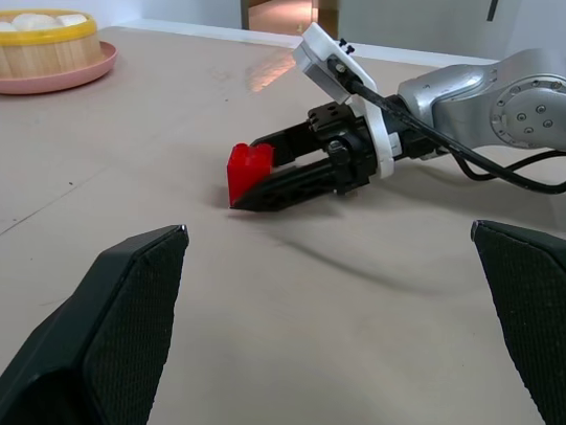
Checking the spot at pixel (255,248) against the spot at pixel (313,382), the farther from the camera turns out to be the spot at pixel (255,248).
Of the spot at pixel (463,202) and the spot at pixel (18,90), the one with the larger depth is the spot at pixel (18,90).
The range from the camera to the spot at pixel (337,243) is 10.8 inches.
In this image, the depth of the spot at pixel (177,20) is roughly 37.0 inches.
From the viewpoint of this photo, the spot at pixel (321,306) is 9.1 inches away.
